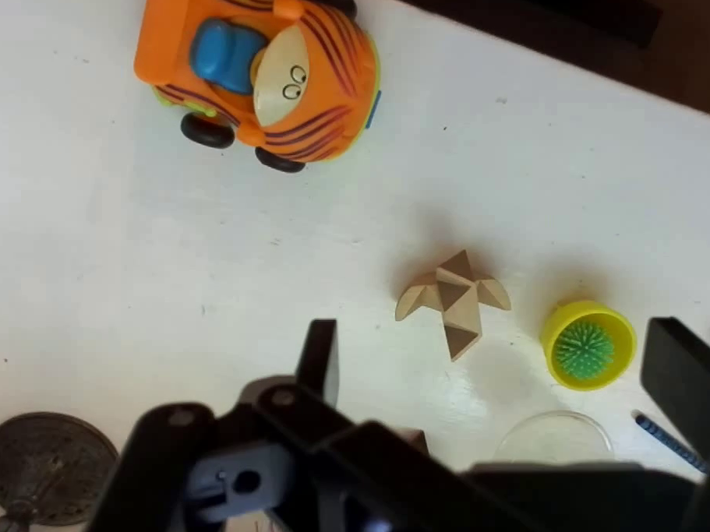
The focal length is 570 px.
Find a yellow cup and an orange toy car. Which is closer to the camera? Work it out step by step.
Yellow cup: pixel (554, 344), depth ≈ 36.4 cm
Orange toy car: pixel (332, 72), depth ≈ 27.1 cm
Comparison: 27.1 < 36.4
Answer: orange toy car
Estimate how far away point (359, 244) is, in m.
0.357
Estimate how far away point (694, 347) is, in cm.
13.6
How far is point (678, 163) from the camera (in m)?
0.352
